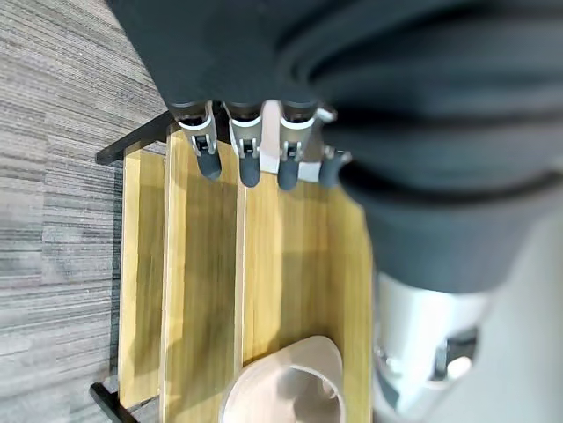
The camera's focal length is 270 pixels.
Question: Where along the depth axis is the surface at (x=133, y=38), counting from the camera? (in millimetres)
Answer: 61 mm

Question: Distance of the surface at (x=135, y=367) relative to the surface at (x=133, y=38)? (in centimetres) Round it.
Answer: 67 cm

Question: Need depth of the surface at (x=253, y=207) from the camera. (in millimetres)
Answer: 350 mm

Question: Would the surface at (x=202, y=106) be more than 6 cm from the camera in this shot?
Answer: yep

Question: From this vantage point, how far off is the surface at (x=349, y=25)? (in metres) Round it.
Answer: 0.04 m

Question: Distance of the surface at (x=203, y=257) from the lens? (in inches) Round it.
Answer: 19 in

